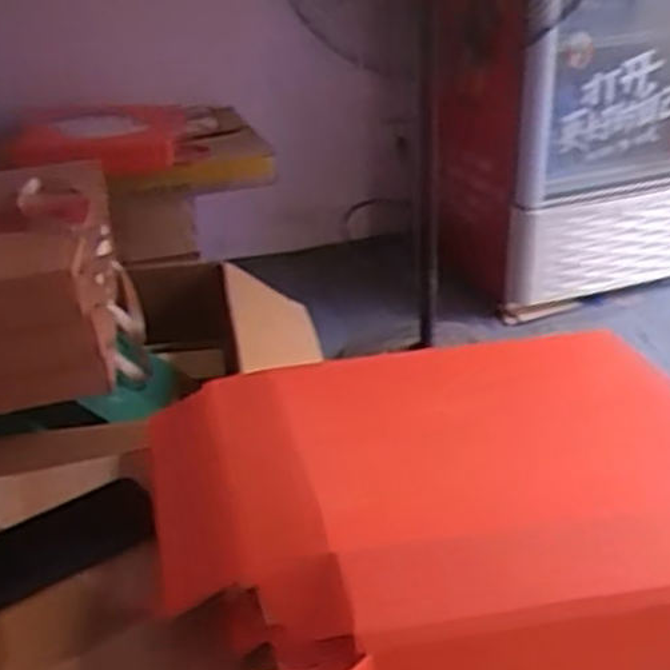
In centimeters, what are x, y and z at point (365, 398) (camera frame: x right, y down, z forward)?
(2.9, 6.2, 96.0)

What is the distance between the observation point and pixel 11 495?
0.908 metres

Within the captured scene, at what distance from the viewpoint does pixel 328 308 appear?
282.7 cm

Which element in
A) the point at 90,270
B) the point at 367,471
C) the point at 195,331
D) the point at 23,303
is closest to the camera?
the point at 367,471

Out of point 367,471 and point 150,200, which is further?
point 150,200

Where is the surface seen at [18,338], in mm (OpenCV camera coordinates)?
(-460, 5, 1384)

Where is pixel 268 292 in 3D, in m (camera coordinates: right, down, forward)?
(-0.159, -0.101, 2.310)

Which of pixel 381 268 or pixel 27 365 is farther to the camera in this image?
pixel 381 268

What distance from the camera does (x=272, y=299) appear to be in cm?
227.7

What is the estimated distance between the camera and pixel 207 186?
2.580 m

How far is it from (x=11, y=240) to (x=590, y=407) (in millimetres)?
912

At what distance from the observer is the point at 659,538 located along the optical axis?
75.3cm

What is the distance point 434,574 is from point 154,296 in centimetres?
146.6

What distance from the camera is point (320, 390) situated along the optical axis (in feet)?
3.195

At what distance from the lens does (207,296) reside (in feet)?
6.920

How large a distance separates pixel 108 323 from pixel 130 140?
98.2cm

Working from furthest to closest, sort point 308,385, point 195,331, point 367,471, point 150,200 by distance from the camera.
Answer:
1. point 150,200
2. point 195,331
3. point 308,385
4. point 367,471

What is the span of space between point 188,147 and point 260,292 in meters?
0.612

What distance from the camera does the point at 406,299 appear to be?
2.793m

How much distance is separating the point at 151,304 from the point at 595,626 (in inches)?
58.85

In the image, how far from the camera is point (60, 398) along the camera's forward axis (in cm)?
146.7

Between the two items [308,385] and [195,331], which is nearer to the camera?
[308,385]

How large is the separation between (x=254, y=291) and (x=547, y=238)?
1.046m
